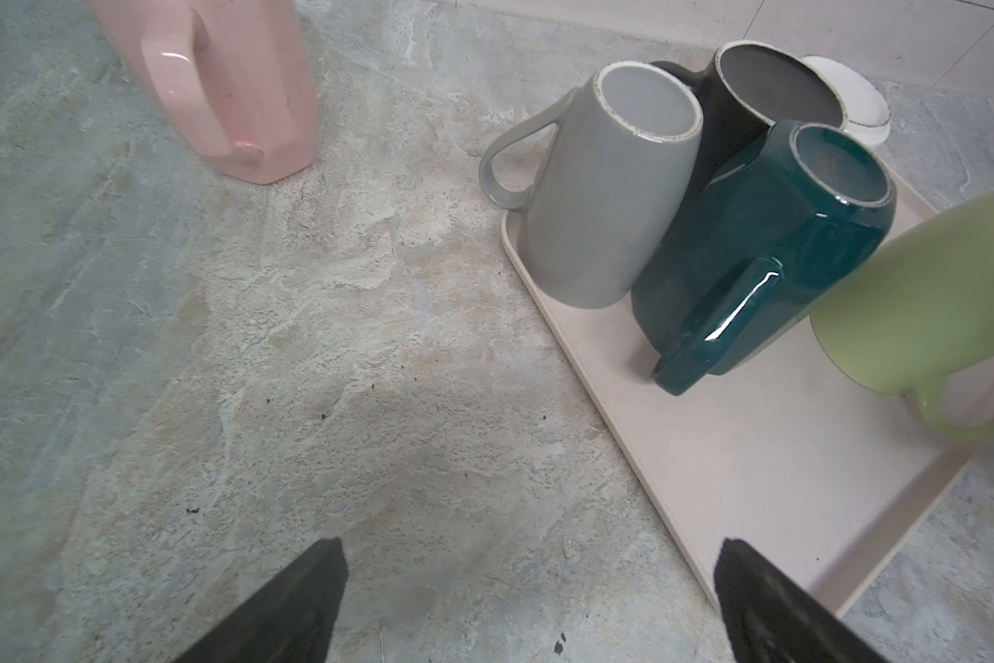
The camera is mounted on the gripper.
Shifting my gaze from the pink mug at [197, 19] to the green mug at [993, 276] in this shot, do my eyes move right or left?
Right
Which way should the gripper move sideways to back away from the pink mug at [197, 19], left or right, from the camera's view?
Right
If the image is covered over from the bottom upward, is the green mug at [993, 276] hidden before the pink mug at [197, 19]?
Yes
